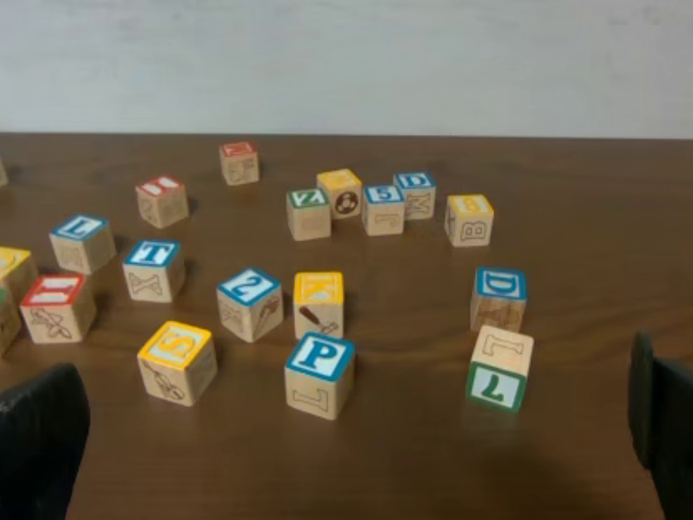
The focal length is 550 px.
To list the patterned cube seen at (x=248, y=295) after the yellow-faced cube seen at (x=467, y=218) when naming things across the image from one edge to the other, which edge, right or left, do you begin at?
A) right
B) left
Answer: A
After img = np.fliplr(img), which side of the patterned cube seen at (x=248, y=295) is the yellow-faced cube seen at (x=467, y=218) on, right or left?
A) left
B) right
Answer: A
